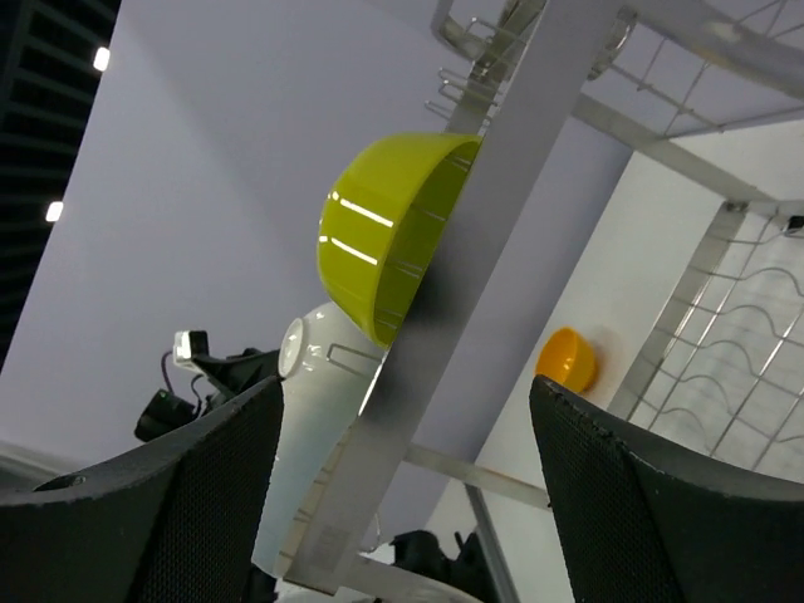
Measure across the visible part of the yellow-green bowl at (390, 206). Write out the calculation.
Real size ~ 9.2 cm
Edges: (344, 310), (419, 133)
Apparent size = sqrt((419 - 344)**2 + (310 - 133)**2) = 192 px
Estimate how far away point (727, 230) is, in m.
0.502
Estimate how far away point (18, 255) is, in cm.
287.2
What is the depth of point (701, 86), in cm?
59.2
